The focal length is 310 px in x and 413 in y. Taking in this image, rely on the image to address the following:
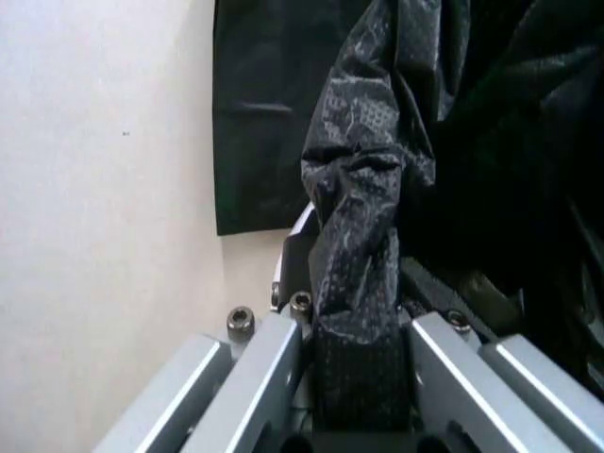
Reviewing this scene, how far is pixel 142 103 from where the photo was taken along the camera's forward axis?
0.361 m

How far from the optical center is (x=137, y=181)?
0.385 m

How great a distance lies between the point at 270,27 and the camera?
0.318 meters

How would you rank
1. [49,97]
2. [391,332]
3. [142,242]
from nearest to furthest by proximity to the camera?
1. [391,332]
2. [49,97]
3. [142,242]

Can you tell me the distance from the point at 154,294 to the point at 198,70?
241 millimetres

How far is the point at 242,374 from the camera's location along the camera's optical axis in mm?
72

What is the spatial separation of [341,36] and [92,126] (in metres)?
0.301

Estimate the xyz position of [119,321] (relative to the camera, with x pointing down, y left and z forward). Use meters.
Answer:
(0.099, 0.263, 0.437)

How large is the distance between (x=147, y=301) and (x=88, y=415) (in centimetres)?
18.7

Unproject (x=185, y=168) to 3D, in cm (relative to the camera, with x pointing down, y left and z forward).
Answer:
(-5.9, 14.9, 39.1)

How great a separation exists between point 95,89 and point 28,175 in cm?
11.6

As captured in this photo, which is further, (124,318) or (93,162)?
(124,318)

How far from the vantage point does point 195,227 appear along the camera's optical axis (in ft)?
1.367

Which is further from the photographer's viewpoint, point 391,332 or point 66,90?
point 66,90

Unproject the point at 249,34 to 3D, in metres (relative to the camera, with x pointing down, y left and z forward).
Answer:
(-0.152, 0.053, 0.314)

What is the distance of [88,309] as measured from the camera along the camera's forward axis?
42.3 cm

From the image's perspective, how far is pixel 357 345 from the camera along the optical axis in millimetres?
84

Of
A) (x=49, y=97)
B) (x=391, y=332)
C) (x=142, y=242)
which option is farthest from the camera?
(x=142, y=242)

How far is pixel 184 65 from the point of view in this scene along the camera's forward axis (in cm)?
35.7

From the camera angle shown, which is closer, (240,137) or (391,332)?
(391,332)

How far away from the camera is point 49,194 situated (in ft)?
1.220

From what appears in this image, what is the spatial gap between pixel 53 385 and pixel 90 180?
255mm

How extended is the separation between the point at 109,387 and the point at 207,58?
397 millimetres
